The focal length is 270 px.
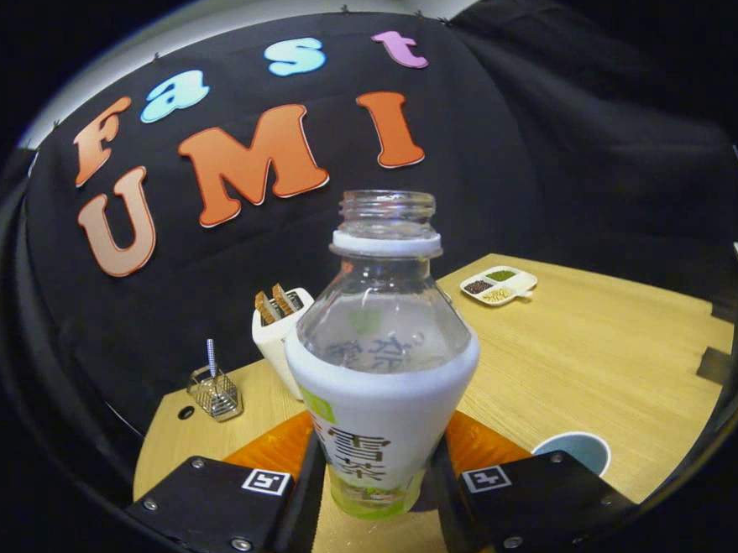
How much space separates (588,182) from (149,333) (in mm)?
1571

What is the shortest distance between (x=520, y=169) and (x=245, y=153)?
972 mm

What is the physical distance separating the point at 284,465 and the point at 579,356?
421 millimetres

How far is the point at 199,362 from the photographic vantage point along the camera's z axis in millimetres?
627

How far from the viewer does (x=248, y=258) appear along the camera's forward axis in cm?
64.1

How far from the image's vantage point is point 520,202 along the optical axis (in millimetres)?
919

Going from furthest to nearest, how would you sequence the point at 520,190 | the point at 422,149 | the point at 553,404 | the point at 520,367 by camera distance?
1. the point at 520,190
2. the point at 422,149
3. the point at 520,367
4. the point at 553,404

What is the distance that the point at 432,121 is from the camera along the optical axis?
75.5 cm

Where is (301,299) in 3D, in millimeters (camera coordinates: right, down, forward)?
(-118, 45, 472)

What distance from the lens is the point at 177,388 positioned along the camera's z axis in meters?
0.611

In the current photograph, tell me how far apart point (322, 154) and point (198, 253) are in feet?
1.415

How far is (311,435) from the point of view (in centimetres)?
10.1

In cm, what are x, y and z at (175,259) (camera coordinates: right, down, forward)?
(-48.9, -5.6, 57.3)

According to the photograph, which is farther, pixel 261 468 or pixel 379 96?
pixel 379 96

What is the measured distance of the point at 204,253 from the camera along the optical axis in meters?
0.599

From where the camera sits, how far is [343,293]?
0.256ft

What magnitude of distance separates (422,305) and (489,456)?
76 millimetres

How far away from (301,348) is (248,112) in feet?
2.598

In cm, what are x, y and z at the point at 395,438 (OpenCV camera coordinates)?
(0.8, 5.6, 7.0)

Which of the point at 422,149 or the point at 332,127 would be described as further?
the point at 422,149

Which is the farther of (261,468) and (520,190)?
(520,190)

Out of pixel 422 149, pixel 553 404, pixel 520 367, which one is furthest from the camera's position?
pixel 422 149

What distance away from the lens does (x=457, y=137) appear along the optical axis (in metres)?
0.794
